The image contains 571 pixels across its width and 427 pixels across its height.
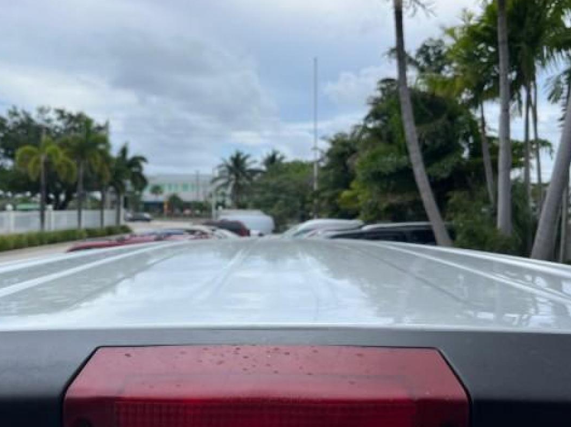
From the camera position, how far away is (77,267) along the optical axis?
2722 millimetres

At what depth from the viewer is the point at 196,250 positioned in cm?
361

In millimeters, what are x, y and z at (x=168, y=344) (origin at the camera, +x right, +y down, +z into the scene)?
(-211, 236, 1155)

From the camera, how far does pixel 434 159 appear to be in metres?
19.2

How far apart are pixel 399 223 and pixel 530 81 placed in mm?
4064

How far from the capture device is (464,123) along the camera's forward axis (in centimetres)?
1894

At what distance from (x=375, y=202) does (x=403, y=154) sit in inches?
77.3

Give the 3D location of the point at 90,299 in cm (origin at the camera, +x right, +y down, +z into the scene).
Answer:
(-50, 22, 165)

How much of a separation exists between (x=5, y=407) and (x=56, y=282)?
1.07m

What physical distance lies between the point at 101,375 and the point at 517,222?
13976 millimetres

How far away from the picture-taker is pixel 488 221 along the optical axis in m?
13.9

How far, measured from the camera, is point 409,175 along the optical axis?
63.3 ft

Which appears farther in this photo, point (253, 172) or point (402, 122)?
point (253, 172)

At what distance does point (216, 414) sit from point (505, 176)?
12.0 m

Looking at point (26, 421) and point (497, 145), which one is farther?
point (497, 145)

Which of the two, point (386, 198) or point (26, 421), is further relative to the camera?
point (386, 198)

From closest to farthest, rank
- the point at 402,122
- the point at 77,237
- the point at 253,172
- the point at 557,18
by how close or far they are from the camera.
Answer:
the point at 557,18
the point at 402,122
the point at 77,237
the point at 253,172

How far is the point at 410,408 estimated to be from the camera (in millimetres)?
1016

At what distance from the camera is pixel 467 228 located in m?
12.7

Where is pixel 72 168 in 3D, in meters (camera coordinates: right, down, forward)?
(-12.89, -2.74, 38.35)

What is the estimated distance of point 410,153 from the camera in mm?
13167

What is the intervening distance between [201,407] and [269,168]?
70741 mm

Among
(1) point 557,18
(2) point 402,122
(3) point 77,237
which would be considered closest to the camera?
(1) point 557,18
